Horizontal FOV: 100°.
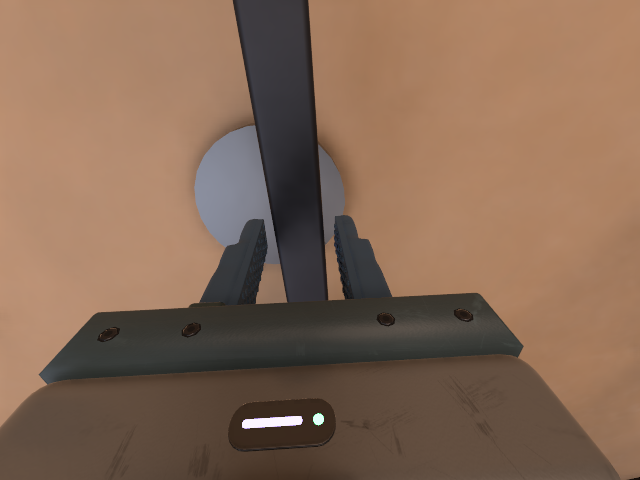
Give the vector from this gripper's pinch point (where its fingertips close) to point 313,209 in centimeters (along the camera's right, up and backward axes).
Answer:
(0.8, 1.1, 2.1)

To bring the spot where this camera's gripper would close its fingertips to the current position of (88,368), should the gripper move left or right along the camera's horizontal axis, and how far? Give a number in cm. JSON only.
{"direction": "left", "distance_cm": 4.0}

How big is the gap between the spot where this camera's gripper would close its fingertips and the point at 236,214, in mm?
119

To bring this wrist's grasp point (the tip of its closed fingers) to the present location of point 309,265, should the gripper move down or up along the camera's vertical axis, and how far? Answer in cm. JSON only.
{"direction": "down", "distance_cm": 2.0}

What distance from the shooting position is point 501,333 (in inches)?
2.59

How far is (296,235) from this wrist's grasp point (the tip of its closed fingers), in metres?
0.013

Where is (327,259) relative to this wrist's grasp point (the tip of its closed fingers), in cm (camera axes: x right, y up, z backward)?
(2.1, -2.8, -14.9)

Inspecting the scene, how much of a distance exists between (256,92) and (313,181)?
4.6 centimetres

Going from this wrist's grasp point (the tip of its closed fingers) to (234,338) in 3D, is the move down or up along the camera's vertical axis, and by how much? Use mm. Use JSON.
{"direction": "down", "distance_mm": 29}

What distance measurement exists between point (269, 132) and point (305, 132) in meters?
0.016

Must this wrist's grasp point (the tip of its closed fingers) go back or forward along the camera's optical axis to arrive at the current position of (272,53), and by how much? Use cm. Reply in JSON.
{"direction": "back", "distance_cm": 5.7}

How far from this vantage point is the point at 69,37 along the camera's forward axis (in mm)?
200

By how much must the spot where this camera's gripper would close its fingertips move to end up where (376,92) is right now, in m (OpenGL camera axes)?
(0.060, 0.120, -0.065)

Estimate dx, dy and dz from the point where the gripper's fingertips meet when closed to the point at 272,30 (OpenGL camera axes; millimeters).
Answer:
(-6, 75, 61)

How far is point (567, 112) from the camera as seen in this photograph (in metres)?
0.244

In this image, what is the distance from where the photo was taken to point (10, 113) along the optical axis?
223 millimetres

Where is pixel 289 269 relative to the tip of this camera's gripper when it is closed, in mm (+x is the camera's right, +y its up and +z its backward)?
(-7, -23, 0)

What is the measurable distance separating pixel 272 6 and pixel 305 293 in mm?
142

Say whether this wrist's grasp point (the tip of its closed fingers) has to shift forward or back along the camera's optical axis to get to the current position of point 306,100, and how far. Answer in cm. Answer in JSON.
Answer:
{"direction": "back", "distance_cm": 4.8}

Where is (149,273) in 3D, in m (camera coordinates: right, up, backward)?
(-0.196, -0.039, -0.310)
